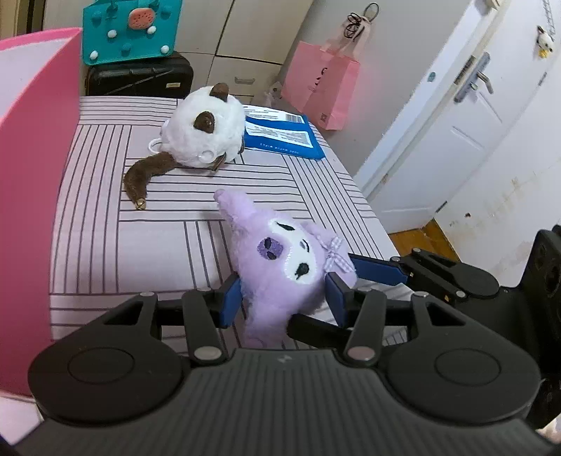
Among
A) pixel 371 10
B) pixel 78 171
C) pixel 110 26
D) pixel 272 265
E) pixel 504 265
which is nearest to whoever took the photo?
pixel 272 265

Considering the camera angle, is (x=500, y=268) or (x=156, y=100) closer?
(x=156, y=100)

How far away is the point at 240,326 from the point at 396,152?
820 mm

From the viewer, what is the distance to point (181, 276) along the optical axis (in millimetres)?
171

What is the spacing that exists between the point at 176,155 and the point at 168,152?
11 mm

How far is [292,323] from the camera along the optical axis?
0.143 m

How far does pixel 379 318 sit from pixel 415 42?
2.662 feet

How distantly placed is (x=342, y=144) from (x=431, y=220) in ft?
3.465

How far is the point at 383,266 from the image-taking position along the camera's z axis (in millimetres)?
189

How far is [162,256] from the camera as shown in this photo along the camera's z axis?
0.174 metres

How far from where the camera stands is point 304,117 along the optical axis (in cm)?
36.5

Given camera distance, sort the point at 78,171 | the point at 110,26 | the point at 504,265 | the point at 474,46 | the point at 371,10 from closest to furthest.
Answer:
the point at 78,171, the point at 110,26, the point at 474,46, the point at 371,10, the point at 504,265

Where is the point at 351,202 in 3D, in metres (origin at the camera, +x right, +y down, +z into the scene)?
(0.083, -0.017, 0.312)

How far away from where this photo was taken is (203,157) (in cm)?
21.8

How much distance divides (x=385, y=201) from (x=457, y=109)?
1.583ft

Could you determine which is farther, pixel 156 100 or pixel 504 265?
pixel 504 265

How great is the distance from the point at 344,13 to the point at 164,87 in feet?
2.322

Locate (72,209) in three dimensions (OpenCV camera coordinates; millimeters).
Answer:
(-167, -5, 159)

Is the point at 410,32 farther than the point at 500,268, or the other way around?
the point at 500,268

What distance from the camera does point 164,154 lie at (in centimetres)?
21.3

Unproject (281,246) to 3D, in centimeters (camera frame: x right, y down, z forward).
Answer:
(-0.1, 1.7, 15.4)

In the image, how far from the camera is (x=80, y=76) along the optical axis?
0.601 m

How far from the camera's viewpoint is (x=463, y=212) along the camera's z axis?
1338 mm
